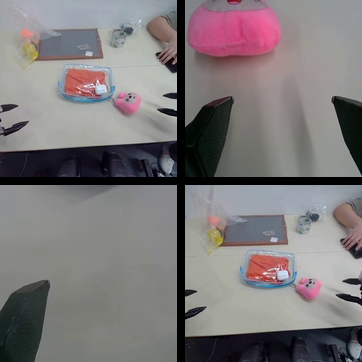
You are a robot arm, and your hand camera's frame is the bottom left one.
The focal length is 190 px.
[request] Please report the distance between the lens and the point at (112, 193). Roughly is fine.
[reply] About 23 centimeters.
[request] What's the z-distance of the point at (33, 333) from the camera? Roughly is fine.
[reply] About 8 centimeters.
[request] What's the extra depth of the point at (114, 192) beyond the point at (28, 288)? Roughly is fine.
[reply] About 15 centimeters.
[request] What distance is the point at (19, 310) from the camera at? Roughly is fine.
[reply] About 7 centimeters.
